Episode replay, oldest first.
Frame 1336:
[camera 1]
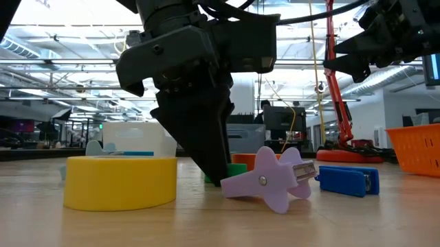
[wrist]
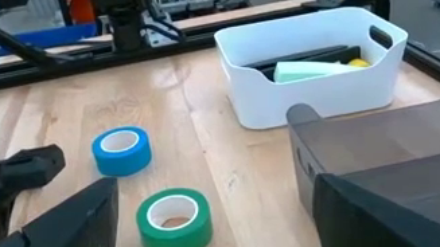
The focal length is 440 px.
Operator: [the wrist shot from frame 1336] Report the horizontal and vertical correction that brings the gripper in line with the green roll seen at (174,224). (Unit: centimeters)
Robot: Left 0.9 cm; down 15.1 cm.
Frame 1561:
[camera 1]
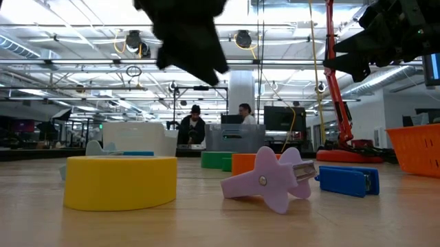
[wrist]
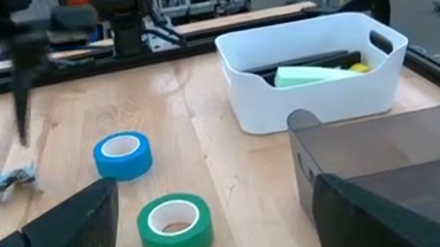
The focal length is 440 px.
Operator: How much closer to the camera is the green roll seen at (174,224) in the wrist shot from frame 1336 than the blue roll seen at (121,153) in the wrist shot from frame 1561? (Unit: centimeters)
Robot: 11.7 cm.
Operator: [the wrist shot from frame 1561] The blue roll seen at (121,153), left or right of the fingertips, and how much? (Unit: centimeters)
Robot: Left 6.6 cm.
